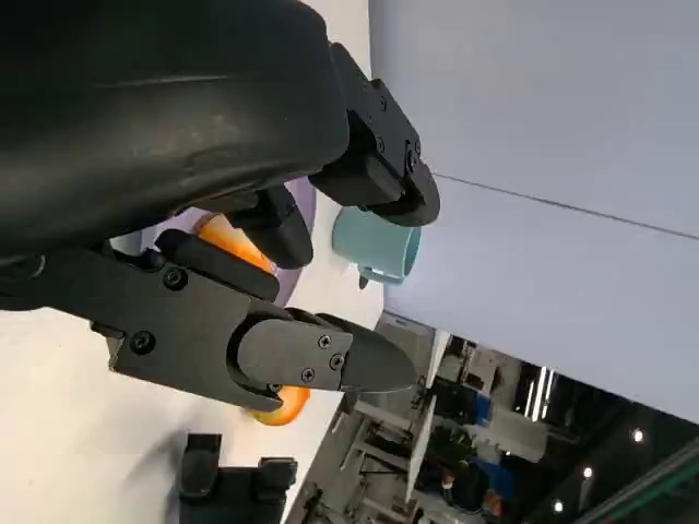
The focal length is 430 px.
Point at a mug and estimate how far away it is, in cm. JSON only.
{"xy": [377, 246], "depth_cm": 52.2}
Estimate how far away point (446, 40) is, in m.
0.487
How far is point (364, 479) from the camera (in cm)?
462.5
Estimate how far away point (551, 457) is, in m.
4.764
